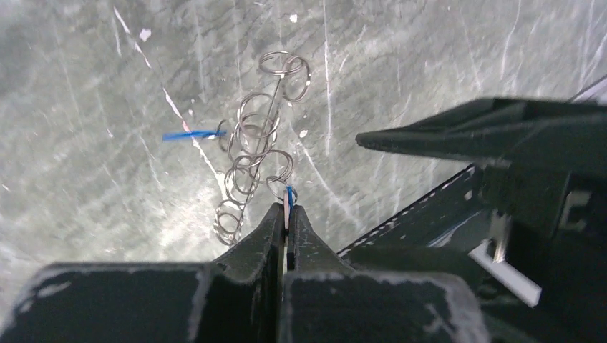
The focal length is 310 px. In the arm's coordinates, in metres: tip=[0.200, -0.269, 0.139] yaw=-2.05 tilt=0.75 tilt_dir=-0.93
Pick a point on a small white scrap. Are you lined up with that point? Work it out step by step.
Small white scrap: pixel (146, 32)
Going straight down, the gripper lands at: (240, 161)
Gap right in the image ≈ -0.064 m
Gap up in the image ≈ 0.097 m
Image right, in the arm's axes = (cos(yaw), sin(yaw)) = (cos(-2.05), sin(-2.05)) = (-0.461, -0.887)
Image up, in the arm's axes = (-sin(yaw), cos(yaw)) = (0.887, -0.461)
Move = gap right × image right + gap up × image up = -0.064 × (-0.461, -0.887) + 0.097 × (0.887, -0.461) = (0.116, 0.012) m
New position = tip + move = (0.200, -0.269) + (0.116, 0.012) = (0.316, -0.257) m
Length of the move = √(0.116² + 0.012²) = 0.117 m
Lined up (within 0.02 m)? 0.117 ≥ 0.02, so no
